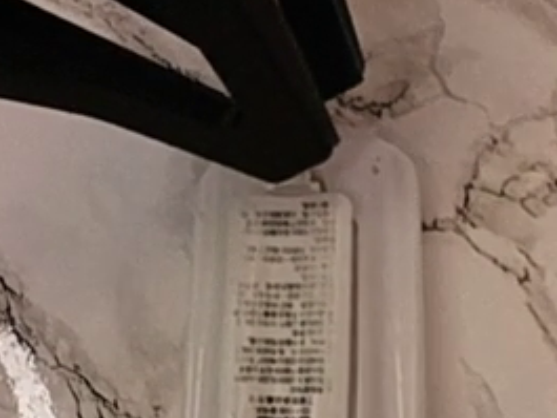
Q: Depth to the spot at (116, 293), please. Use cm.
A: 17 centimeters.
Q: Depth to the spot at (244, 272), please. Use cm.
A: 14 centimeters.
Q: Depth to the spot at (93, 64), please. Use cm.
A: 11 centimeters.
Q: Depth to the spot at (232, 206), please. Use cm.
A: 15 centimeters.
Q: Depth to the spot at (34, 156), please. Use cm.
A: 20 centimeters.
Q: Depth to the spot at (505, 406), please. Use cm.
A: 14 centimeters.
